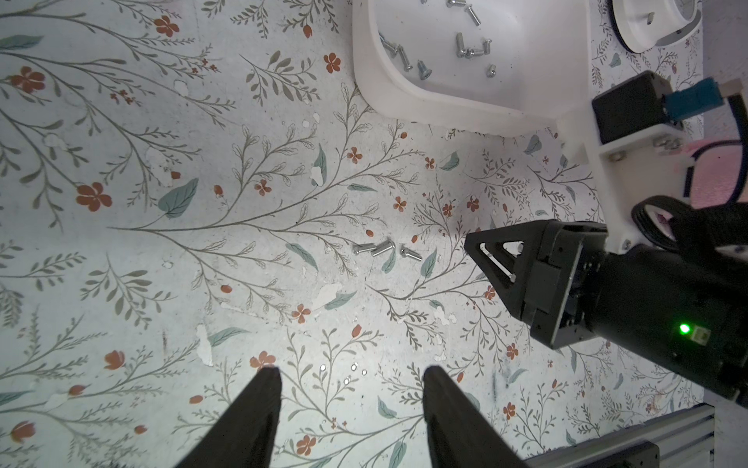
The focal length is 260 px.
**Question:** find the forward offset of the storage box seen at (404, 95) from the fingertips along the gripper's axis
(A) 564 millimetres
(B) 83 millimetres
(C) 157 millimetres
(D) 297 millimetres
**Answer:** C

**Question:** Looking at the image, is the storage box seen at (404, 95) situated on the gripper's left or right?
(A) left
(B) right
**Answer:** B

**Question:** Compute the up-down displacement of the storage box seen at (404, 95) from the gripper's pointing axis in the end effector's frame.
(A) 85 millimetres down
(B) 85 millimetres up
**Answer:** B

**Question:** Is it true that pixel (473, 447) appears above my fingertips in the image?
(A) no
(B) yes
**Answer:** A

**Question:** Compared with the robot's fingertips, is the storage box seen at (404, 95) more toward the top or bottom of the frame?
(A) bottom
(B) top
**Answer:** B

